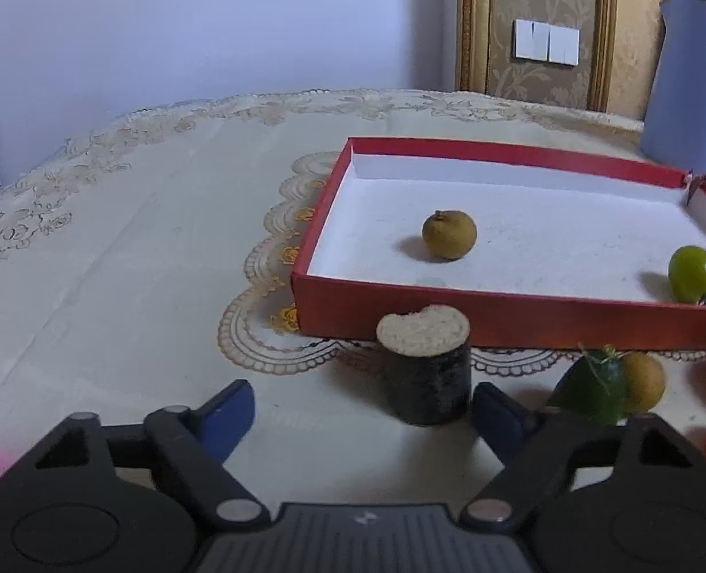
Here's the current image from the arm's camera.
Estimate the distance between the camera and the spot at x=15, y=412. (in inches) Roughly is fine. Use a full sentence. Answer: Measured from the camera, the spot at x=15, y=412 is 6 inches away.
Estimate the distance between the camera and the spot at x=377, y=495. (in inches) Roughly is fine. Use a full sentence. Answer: Measured from the camera, the spot at x=377, y=495 is 5 inches away.
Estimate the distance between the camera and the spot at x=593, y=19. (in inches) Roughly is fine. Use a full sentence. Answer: Measured from the camera, the spot at x=593, y=19 is 28 inches away.
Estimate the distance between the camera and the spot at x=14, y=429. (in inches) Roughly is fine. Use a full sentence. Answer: Measured from the camera, the spot at x=14, y=429 is 6 inches away.
